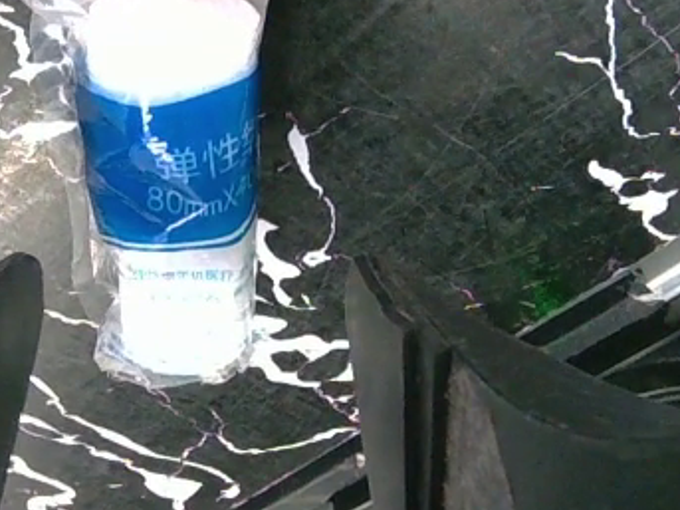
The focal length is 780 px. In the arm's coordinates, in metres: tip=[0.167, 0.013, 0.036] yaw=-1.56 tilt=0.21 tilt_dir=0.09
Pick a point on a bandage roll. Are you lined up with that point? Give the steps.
Bandage roll: pixel (171, 173)
Going straight down, the gripper lands at: (193, 267)
Gap right in the image: about -0.003 m
Gap up in the image: about 0.025 m
Image right, in the arm's axes = (cos(yaw), sin(yaw)) = (cos(-1.56), sin(-1.56)) = (0.011, -1.000)
Image up, in the arm's axes = (-sin(yaw), cos(yaw)) = (1.000, 0.011)
Move = gap right * image right + gap up * image up = -0.003 * (0.011, -1.000) + 0.025 * (1.000, 0.011) = (0.025, 0.003) m
Goal = tip + move = (0.167, 0.013) + (0.025, 0.003) = (0.192, 0.016) m
Distance to move = sqrt(0.025^2 + 0.003^2) = 0.025 m
Lined up (within 0.02 m)? 0.025 >= 0.02, so no
